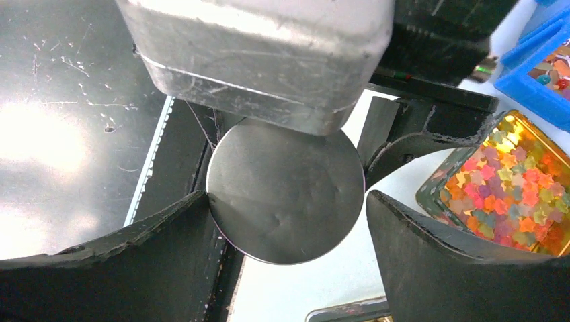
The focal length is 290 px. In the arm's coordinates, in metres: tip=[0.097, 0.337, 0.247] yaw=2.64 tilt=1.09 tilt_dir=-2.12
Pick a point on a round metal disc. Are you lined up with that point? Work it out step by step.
Round metal disc: at (286, 184)
Where the gripper would land if it went straight down: (286, 196)
Error right in the picture ≈ 0.000 m
Error up in the picture ≈ 0.006 m
Picture right, in the arm's axes = (cos(yaw), sin(yaw)) = (cos(2.64), sin(2.64)) = (-0.877, 0.481)
Picture up, in the arm's axes = (-sin(yaw), cos(yaw)) = (-0.481, -0.877)
Move = error right · picture right + error up · picture up = 0.000 · (-0.877, 0.481) + 0.006 · (-0.481, -0.877) = (-0.003, -0.005) m
Goal = tip + move = (0.097, 0.337) + (-0.003, -0.005) = (0.094, 0.332) m
Length of the move = √((-0.003)² + (-0.005)²) = 0.006 m
Lined up (within 0.02 m)? 0.006 < 0.02, so yes
